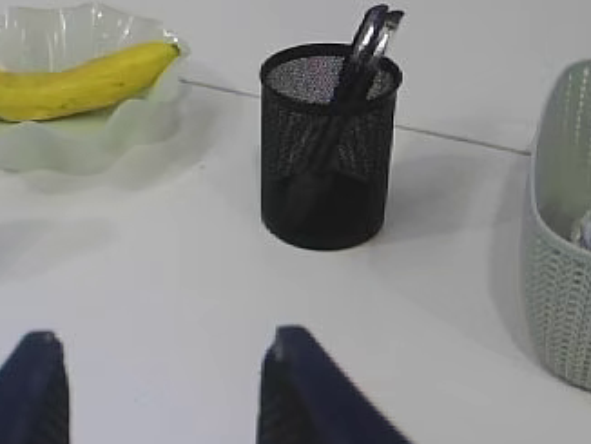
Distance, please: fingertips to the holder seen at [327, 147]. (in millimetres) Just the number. 400
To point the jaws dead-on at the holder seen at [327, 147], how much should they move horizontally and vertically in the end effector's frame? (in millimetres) right by 104, down by 126
